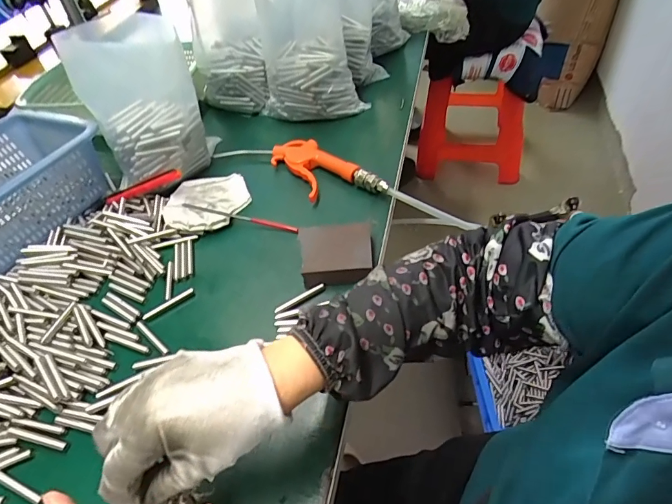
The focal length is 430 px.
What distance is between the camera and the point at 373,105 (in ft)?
2.374

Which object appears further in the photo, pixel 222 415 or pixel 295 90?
pixel 295 90

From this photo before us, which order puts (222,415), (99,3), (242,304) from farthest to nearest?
(99,3), (242,304), (222,415)

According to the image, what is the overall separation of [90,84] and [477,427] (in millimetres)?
1033

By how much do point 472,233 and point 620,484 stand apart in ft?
0.615

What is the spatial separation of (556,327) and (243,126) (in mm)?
661

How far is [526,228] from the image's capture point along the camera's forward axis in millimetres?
316

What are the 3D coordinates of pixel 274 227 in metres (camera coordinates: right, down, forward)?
(-0.077, -0.031, 0.535)

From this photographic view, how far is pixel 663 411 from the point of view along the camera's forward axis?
17.6cm

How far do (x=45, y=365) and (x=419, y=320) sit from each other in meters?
0.364

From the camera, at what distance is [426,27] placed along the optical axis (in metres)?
0.901

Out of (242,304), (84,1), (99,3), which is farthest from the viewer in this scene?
(99,3)

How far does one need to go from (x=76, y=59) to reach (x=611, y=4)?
2.380 metres

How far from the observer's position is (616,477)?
188mm

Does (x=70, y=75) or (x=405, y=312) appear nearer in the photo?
(x=405, y=312)

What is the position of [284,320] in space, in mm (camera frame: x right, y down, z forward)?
(-52, 69, 434)

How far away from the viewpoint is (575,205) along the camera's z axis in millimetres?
855

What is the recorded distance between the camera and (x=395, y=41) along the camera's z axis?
0.853 m

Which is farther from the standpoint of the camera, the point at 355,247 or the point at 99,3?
the point at 99,3

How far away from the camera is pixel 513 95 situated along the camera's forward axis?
1.555m

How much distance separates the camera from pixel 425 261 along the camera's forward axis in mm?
319

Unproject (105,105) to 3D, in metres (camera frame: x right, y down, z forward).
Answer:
(-0.314, -0.199, 0.580)

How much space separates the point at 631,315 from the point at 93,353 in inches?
18.13
